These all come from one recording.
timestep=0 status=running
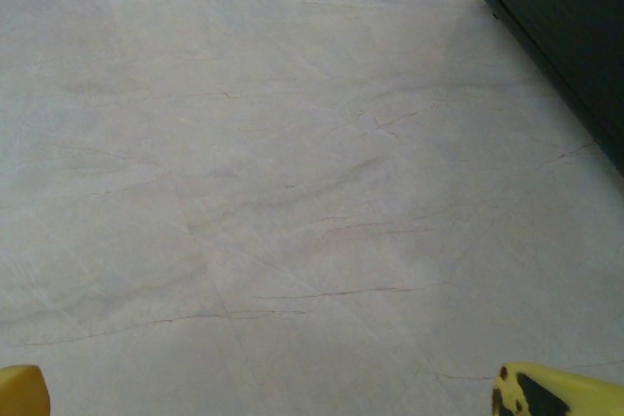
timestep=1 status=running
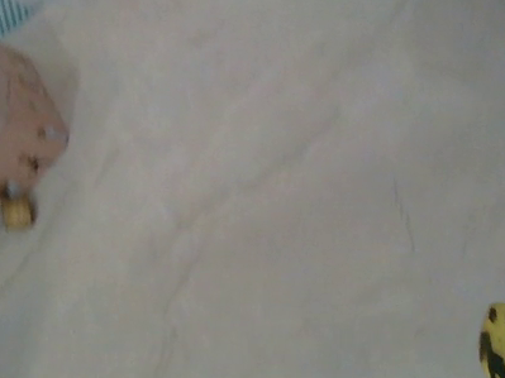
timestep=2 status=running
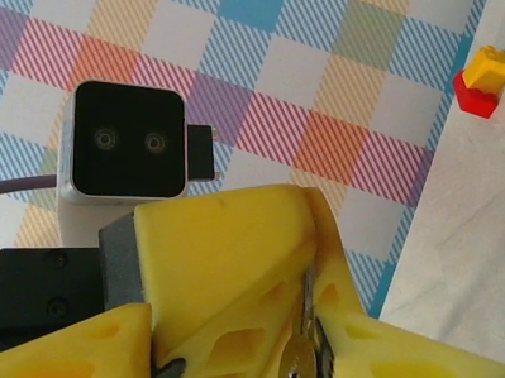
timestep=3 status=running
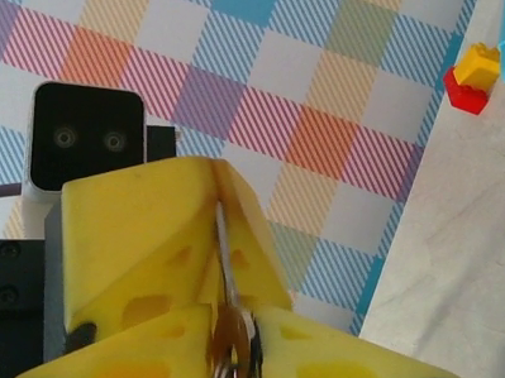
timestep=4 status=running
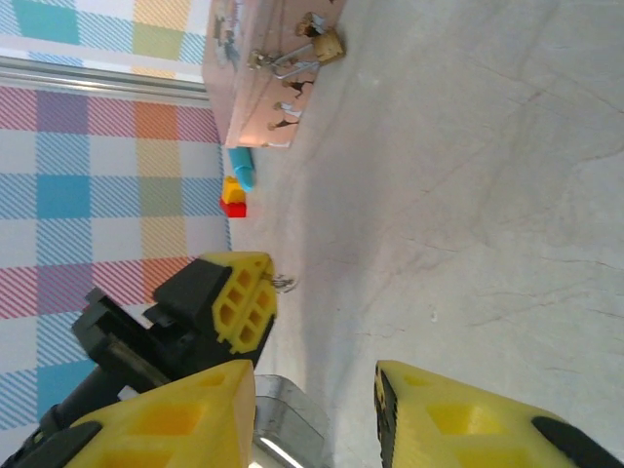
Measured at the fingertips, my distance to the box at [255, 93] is 376 mm.
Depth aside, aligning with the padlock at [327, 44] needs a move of 16 mm to the right and 75 mm up.
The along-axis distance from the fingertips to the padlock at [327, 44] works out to 346 mm.
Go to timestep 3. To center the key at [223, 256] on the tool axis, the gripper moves 2 mm to the left and 10 mm up.
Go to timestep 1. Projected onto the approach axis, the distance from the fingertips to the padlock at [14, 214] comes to 339 mm.
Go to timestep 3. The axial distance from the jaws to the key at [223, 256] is 9 mm.
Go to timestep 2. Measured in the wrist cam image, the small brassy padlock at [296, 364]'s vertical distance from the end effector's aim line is 7 mm down.
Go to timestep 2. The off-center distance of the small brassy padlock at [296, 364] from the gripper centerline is 12 mm to the right.
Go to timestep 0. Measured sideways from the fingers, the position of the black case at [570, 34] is 134 mm to the right.
